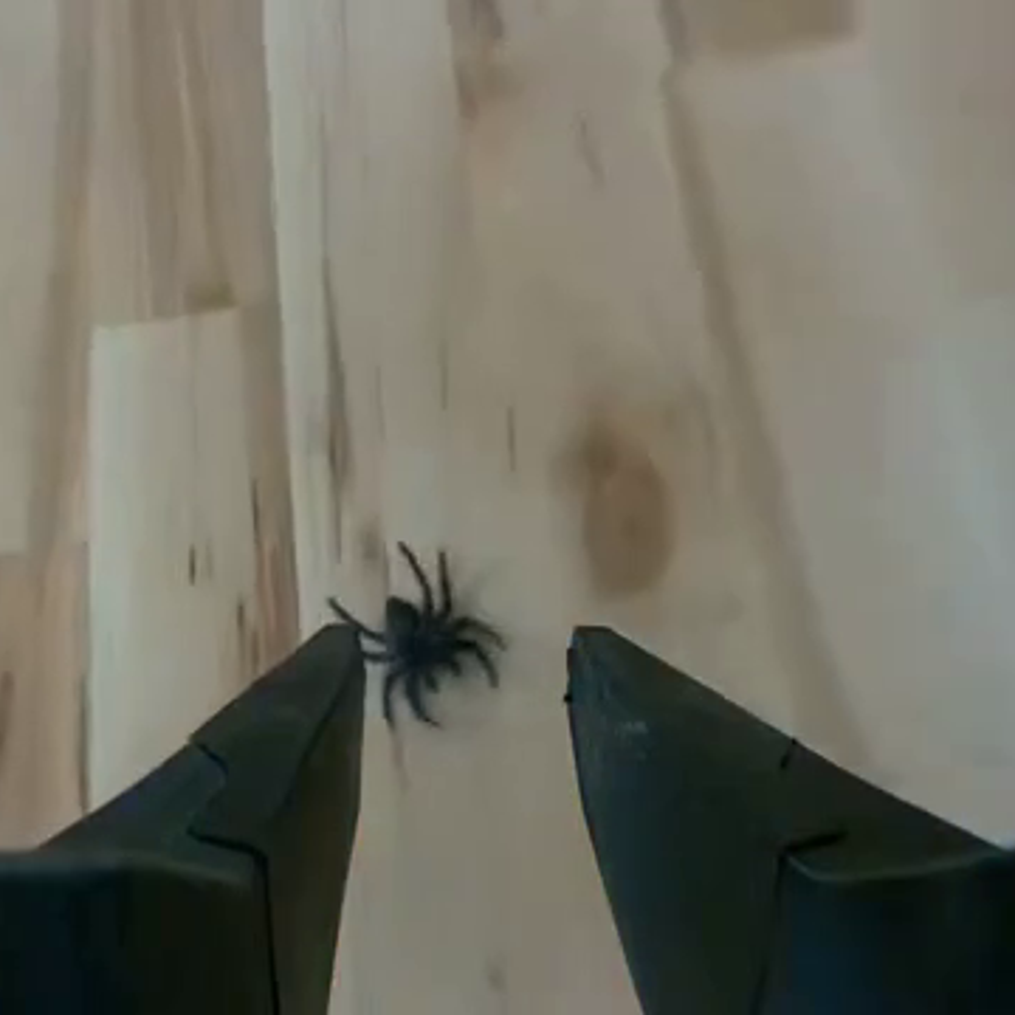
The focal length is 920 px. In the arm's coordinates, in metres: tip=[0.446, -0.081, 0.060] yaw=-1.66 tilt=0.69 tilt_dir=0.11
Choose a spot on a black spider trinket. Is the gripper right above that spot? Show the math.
Black spider trinket: pixel (415, 635)
Where the gripper would land: (505, 728)
Error right in the picture ≈ -0.017 m
Error up in the picture ≈ 0.018 m
Picture right, in the arm's axes = (cos(yaw), sin(yaw)) = (cos(-1.66), sin(-1.66)) = (-0.089, -0.996)
Picture up, in the arm's axes = (-sin(yaw), cos(yaw)) = (0.996, -0.089)
Move = error right × picture right + error up × picture up = -0.017 × (-0.089, -0.996) + 0.018 × (0.996, -0.089) = (0.019, 0.015) m
Goal = tip + move = (0.446, -0.081) + (0.019, 0.015) = (0.465, -0.066) m
Distance to move = √(0.019² + 0.015²) = 0.024 m
Lined up (within 0.02 m)? 0.024 ≥ 0.02, so no
